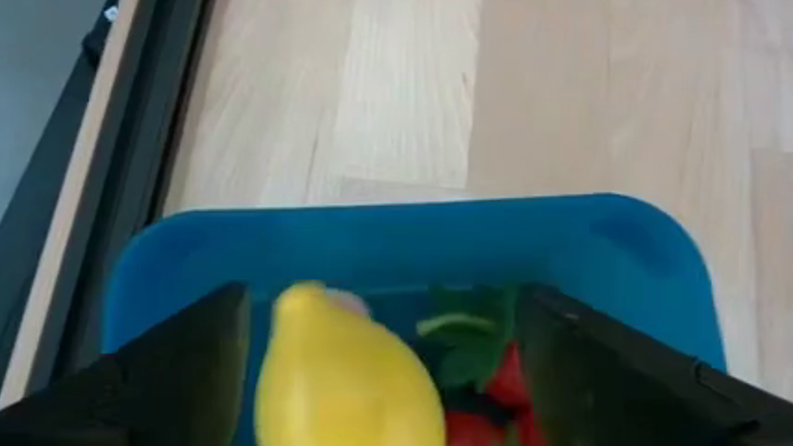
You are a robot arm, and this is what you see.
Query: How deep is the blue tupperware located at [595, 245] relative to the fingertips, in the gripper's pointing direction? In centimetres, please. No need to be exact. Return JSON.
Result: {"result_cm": 3}
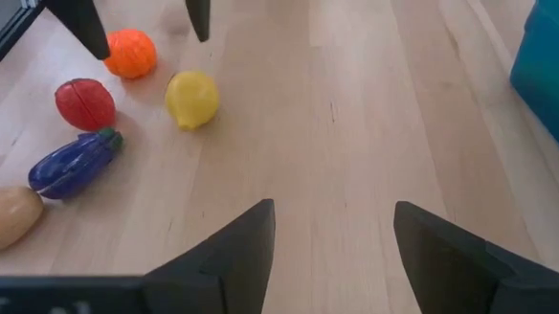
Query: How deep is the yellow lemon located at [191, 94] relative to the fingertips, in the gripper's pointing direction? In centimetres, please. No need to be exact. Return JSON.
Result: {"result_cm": 16}
